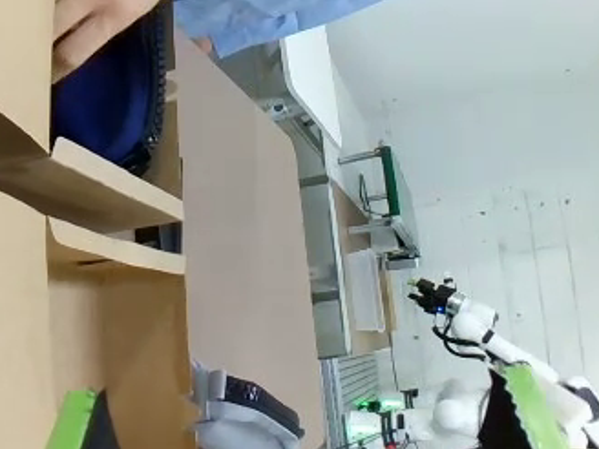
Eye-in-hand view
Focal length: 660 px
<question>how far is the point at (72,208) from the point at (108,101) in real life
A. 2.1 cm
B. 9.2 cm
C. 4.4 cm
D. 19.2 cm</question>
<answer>B</answer>
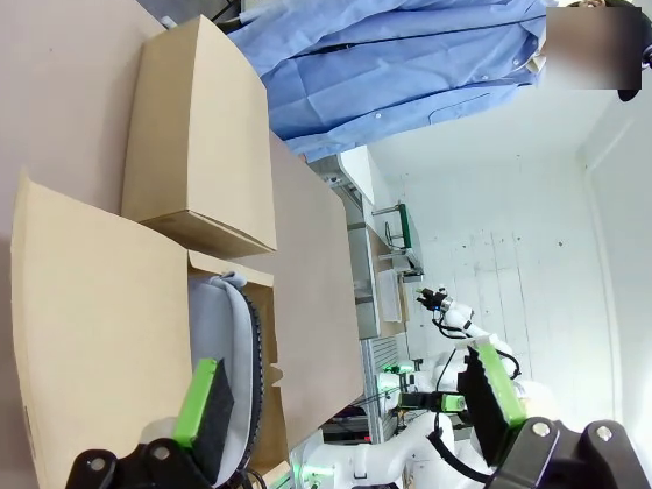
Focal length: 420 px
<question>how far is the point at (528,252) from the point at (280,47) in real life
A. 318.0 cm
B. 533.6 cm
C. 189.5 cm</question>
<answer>A</answer>
